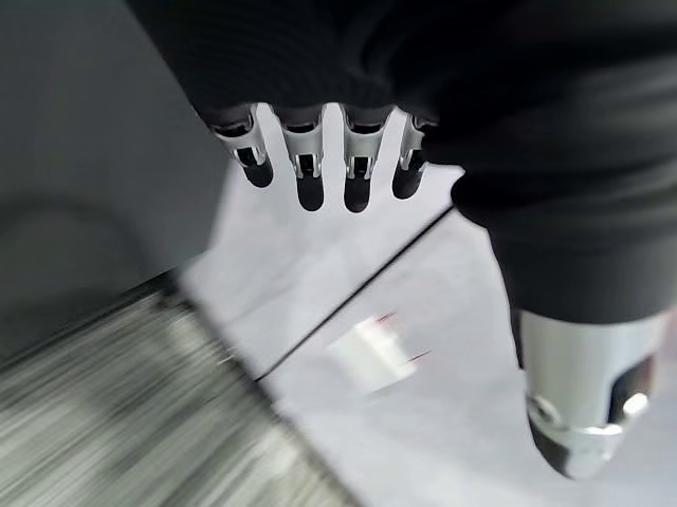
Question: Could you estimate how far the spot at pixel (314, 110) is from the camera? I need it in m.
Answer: About 0.103 m.

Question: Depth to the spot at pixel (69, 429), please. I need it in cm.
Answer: About 51.5 cm.

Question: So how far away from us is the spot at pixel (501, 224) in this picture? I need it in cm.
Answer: About 6.3 cm.

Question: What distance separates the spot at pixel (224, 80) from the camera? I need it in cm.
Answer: About 7.2 cm.

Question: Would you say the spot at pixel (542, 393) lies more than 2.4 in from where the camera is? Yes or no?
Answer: Yes.

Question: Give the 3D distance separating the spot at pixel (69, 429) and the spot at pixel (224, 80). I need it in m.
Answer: About 0.666 m.

